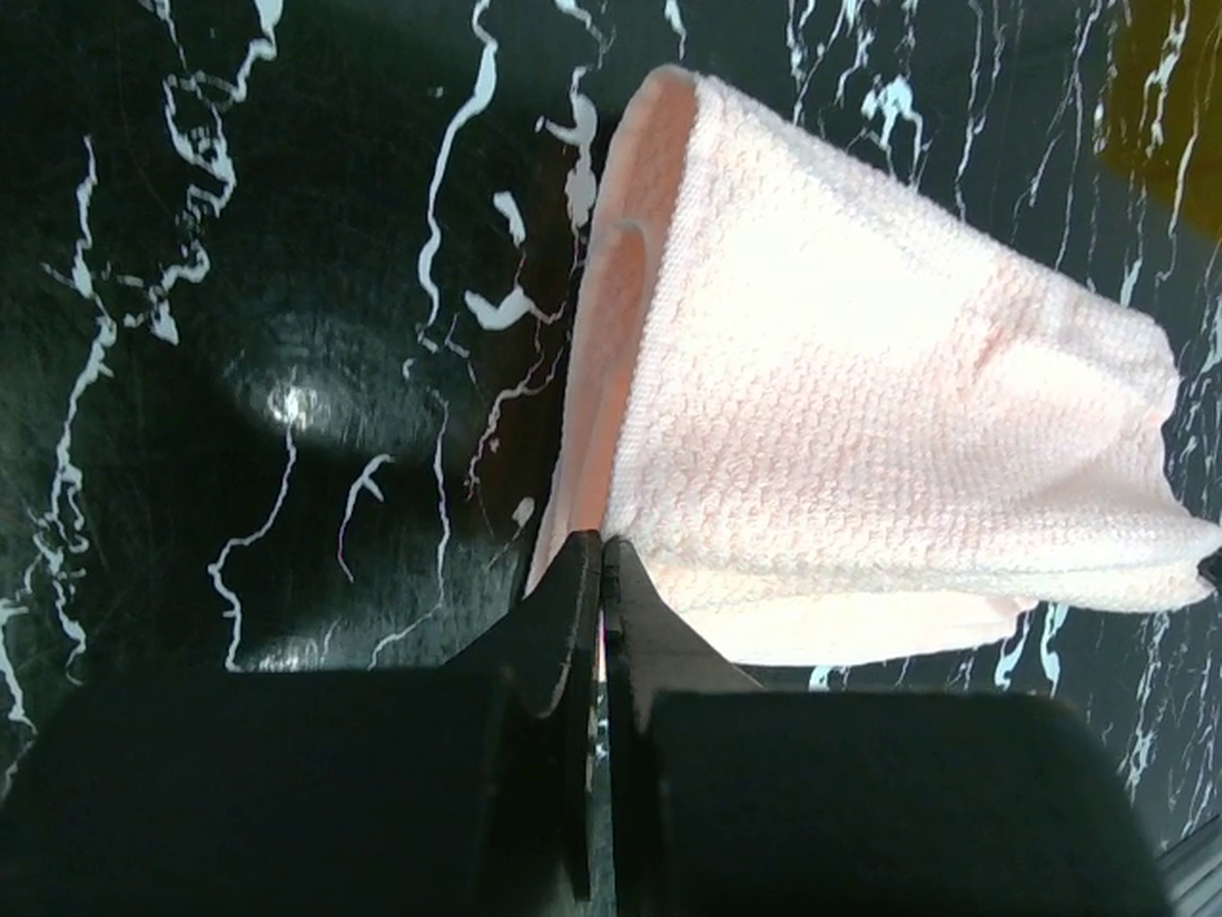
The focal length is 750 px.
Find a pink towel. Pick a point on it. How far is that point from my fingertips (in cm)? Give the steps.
Where the fingertips would meet: pixel (604, 562), depth ≈ 14.9 cm
Pink towel: pixel (863, 434), depth ≈ 19.3 cm
Ahead = object depth − fingertip depth = 19.3 − 14.9 = 4.4 cm
Right of the fingertips ≈ 6.7 cm
Down from the fingertips ≈ -2.7 cm
Total distance = √(ahead² + right² + down²) = √(4.4² + 6.7² + (-2.7)²) = 8.5 cm
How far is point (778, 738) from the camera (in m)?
0.033
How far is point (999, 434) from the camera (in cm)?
23.3
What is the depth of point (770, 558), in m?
0.167
